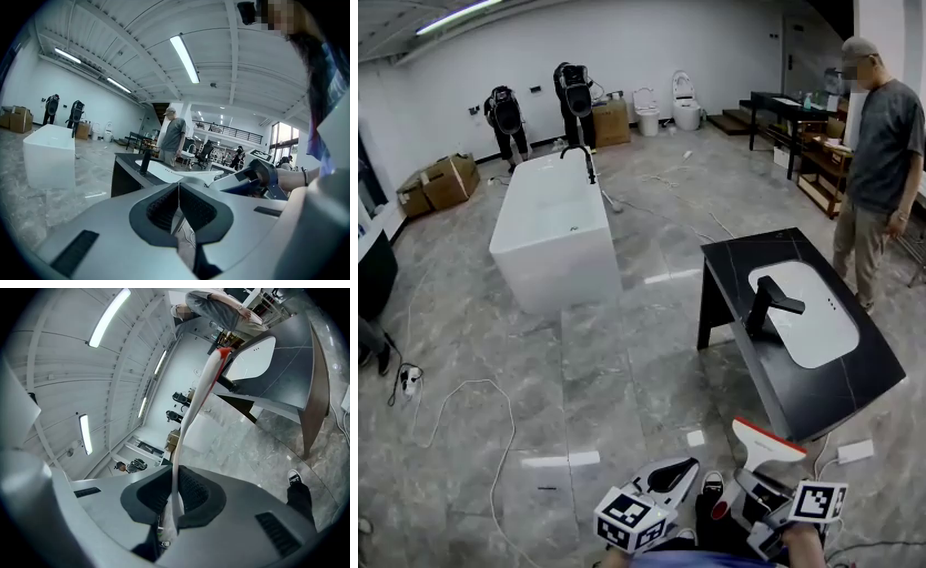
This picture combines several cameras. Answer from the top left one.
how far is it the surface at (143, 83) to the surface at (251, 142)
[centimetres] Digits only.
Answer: 842.3
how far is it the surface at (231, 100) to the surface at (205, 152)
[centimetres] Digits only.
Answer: 205.1
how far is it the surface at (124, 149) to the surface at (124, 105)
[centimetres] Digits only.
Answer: 272.5
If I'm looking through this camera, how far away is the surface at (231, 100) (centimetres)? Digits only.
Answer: 212.9
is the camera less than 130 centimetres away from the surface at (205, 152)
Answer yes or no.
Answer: no
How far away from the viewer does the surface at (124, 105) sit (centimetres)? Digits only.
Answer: 437.7
